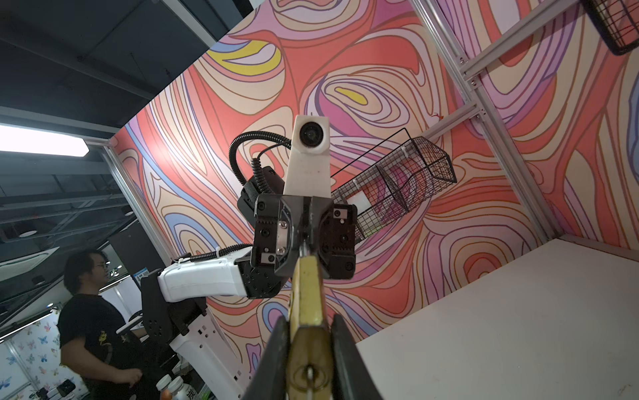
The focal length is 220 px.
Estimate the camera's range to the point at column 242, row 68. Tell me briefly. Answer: The camera is 68.7 cm from the point at column 242, row 68.
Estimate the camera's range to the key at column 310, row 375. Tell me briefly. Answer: The camera is 6.4 cm from the key at column 310, row 375.
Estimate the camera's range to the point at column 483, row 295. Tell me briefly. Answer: The camera is 53.8 cm from the point at column 483, row 295.
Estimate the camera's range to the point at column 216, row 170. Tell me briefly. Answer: The camera is 72.9 cm from the point at column 216, row 170.
